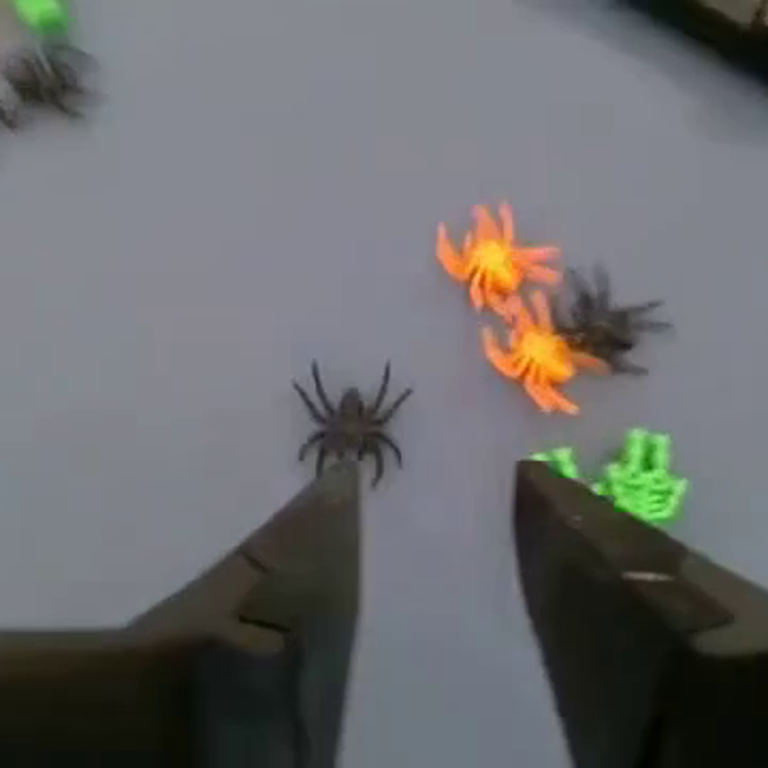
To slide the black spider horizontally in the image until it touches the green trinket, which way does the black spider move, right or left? right
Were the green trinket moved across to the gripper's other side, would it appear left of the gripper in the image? yes
